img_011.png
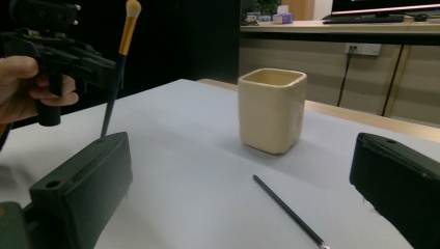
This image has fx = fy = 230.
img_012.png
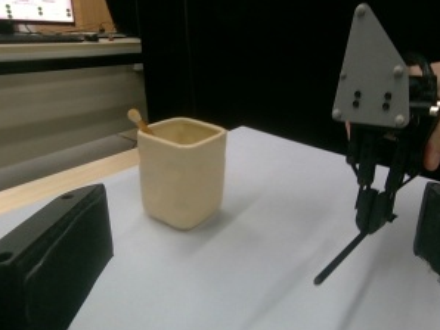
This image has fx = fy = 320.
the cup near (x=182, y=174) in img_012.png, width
~9.5 centimetres.
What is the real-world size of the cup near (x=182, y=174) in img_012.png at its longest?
~13.8 centimetres.
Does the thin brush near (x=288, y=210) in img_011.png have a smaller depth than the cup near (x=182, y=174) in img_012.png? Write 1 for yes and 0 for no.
1
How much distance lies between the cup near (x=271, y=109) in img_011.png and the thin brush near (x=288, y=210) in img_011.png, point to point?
~12.7 centimetres.
